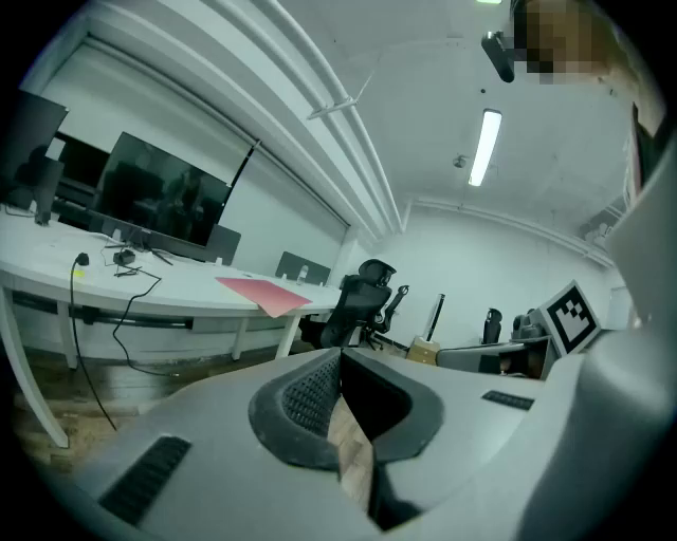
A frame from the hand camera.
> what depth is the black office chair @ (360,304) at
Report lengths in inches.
about 42.0in
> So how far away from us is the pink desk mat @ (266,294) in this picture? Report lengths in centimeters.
about 68.6cm
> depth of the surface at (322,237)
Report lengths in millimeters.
about 1878mm
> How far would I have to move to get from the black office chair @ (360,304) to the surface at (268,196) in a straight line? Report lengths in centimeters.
about 108.6cm
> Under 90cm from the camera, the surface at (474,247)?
no
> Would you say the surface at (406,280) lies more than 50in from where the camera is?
yes
